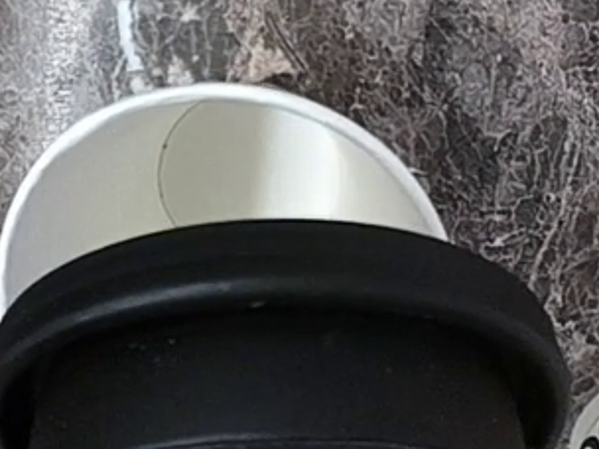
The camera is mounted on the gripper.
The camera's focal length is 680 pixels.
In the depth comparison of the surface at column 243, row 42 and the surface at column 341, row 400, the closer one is the surface at column 341, row 400.
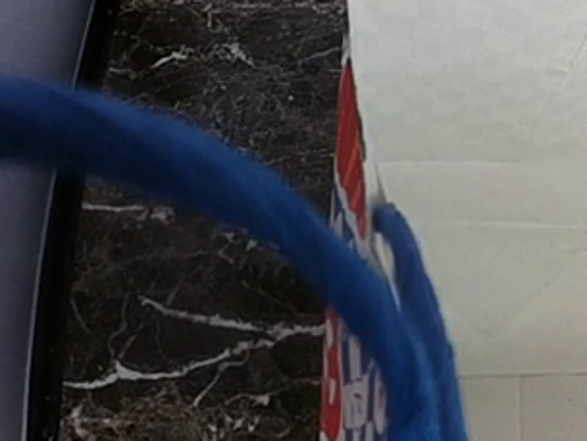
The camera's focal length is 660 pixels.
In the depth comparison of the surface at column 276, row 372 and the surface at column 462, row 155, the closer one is the surface at column 462, row 155.
